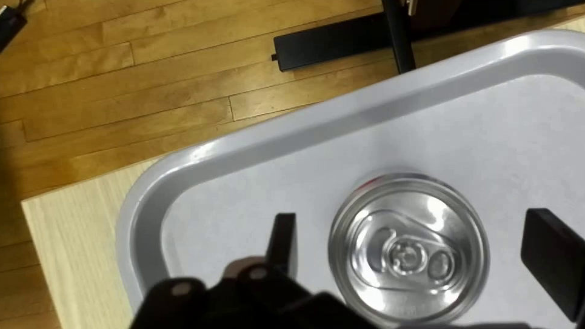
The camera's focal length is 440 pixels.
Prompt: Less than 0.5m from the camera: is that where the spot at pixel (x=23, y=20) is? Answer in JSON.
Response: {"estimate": false}

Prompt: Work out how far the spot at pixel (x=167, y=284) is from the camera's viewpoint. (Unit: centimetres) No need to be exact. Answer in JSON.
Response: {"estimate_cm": 11}

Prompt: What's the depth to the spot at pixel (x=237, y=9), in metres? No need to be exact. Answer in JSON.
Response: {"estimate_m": 1.02}

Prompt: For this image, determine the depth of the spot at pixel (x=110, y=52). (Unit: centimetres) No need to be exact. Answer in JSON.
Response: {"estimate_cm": 108}

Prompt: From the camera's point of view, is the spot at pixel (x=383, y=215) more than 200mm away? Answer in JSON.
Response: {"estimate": false}

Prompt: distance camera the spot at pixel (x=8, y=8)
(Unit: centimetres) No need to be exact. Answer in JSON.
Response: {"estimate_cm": 110}

